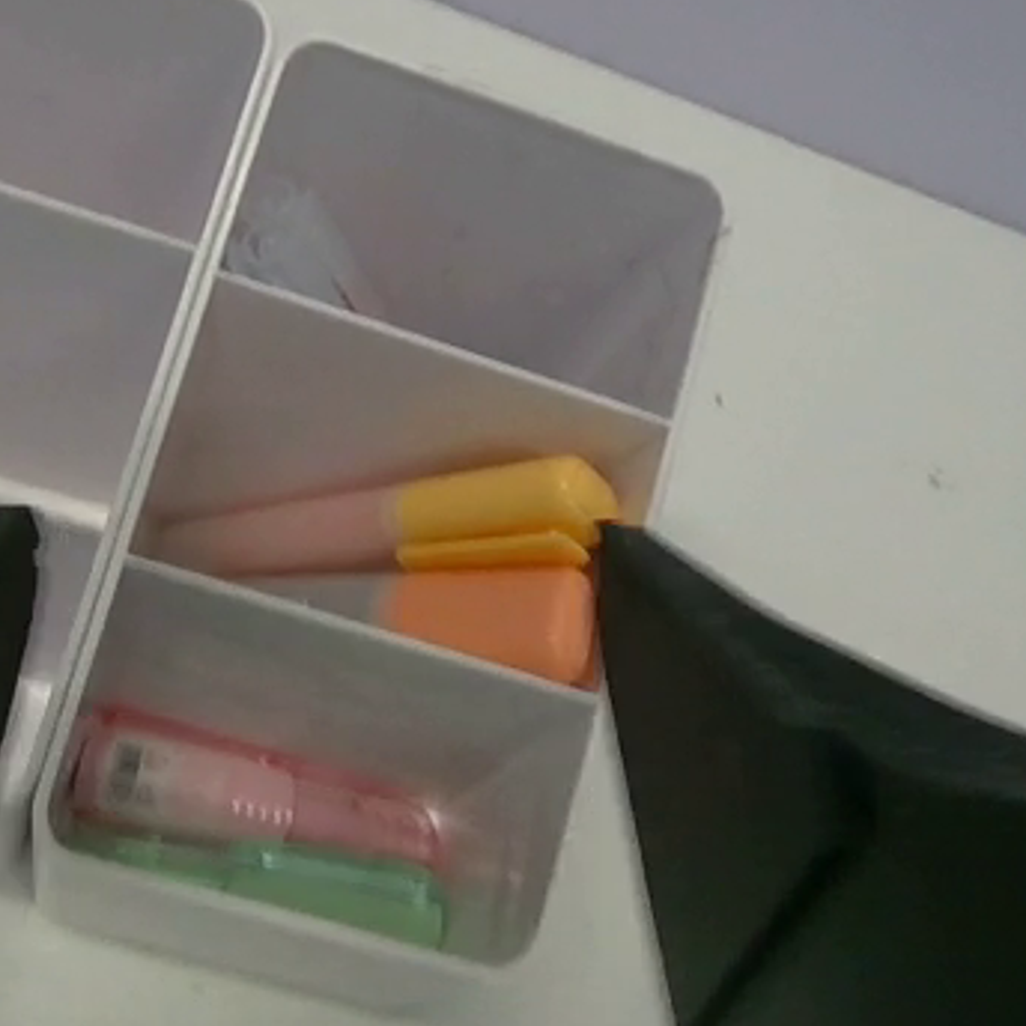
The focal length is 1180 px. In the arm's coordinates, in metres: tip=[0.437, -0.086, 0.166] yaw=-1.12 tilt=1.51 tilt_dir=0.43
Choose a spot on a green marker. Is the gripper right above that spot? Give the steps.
Green marker: at (311, 890)
Going straight down, the gripper lands at: (144, 836)
Offset right in the picture ≈ 0.035 m
Offset up in the picture ≈ -0.010 m
Picture right, in the arm's axes = (cos(yaw), sin(yaw)) = (cos(-1.12), sin(-1.12)) = (0.436, -0.900)
Picture up, in the arm's axes = (-sin(yaw), cos(yaw)) = (0.900, 0.436)
Move = offset right × picture right + offset up × picture up = 0.035 × (0.436, -0.900) + (-0.010) × (0.900, 0.436) = (0.006, -0.036) m
Target = tip + move = (0.437, -0.086) + (0.006, -0.036) = (0.443, -0.122) m
Length of the move = √(0.006² + (-0.036)²) = 0.036 m
Lined up (within 0.02 m)? 0.036 ≥ 0.02, so no
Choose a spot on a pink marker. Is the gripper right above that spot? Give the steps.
Pink marker: at (260, 785)
Going straight down, the gripper lands at: (144, 836)
Offset right in the picture ≈ 0.024 m
Offset up in the picture ≈ 0.013 m
Picture right, in the arm's axes = (cos(yaw), sin(yaw)) = (cos(-1.12), sin(-1.12)) = (0.436, -0.900)
Picture up, in the arm's axes = (-sin(yaw), cos(yaw)) = (0.900, 0.436)
Move = offset right × picture right + offset up × picture up = 0.024 × (0.436, -0.900) + 0.013 × (0.900, 0.436) = (0.022, -0.016) m
Target = tip + move = (0.437, -0.086) + (0.022, -0.016) = (0.459, -0.102) m
Length of the move = √(0.022² + (-0.016)²) = 0.027 m
Lined up (within 0.02 m)? 0.027 ≥ 0.02, so no
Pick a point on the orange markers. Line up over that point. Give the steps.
Orange markers: at (430, 556)
Going straight down, the gripper lands at: (144, 836)
Offset right in the picture ≈ 0.044 m
Offset up in the picture ≈ 0.043 m
Picture right, in the arm's axes = (cos(yaw), sin(yaw)) = (cos(-1.12), sin(-1.12)) = (0.436, -0.900)
Picture up, in the arm's axes = (-sin(yaw), cos(yaw)) = (0.900, 0.436)
Move = offset right × picture right + offset up × picture up = 0.044 × (0.436, -0.900) + 0.043 × (0.900, 0.436) = (0.058, -0.021) m
Target = tip + move = (0.437, -0.086) + (0.058, -0.021) = (0.495, -0.107) m
Length of the move = √(0.058² + (-0.021)²) = 0.062 m
Lined up before the move (within 0.02 m)? 0.062 ≥ 0.02, so no
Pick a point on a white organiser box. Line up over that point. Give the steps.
White organiser box: at (183, 332)
Going straight down, the gripper lands at: (144, 836)
Offset right in the picture ≈ -0.015 m (as if seen from straight overhead; perspective puts the point's pixel right of the landing spot)
Offset up in the picture ≈ 0.064 m
Picture right, in the arm's axes = (cos(yaw), sin(yaw)) = (cos(-1.12), sin(-1.12)) = (0.436, -0.900)
Picture up, in the arm's axes = (-sin(yaw), cos(yaw)) = (0.900, 0.436)
Move = offset right × picture right + offset up × picture up = -0.015 × (0.436, -0.900) + 0.064 × (0.900, 0.436) = (0.051, 0.041) m
Target = tip + move = (0.437, -0.086) + (0.051, 0.041) = (0.488, -0.045) m
Length of the move = √(0.051² + 0.041²) = 0.065 m
Lined up before the move (within 0.02 m)? 0.065 ≥ 0.02, so no
